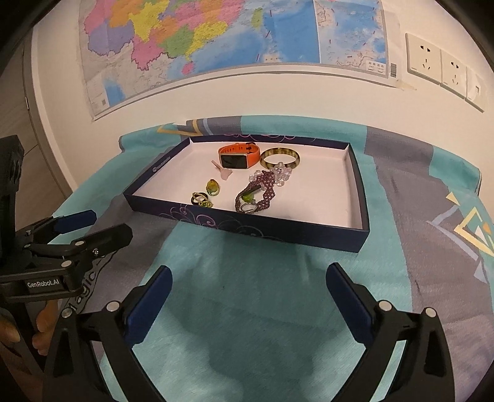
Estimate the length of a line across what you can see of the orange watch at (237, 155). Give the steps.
Physical size ≈ 6.2 cm
Endpoints: (218, 156), (260, 155)
Size in the image = √((260 − 218)² + (156 − 155)²) = 42 px
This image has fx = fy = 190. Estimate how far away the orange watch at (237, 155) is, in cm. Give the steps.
Depth = focal length × physical size / size in the image = 190 × 6.2 / 42 = 28.0 cm
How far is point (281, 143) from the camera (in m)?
0.297
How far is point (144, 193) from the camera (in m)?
0.253
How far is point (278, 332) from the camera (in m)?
0.119
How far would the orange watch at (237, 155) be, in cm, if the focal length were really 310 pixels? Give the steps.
Depth = focal length × physical size / size in the image = 310 × 6.2 / 42 = 45.8 cm
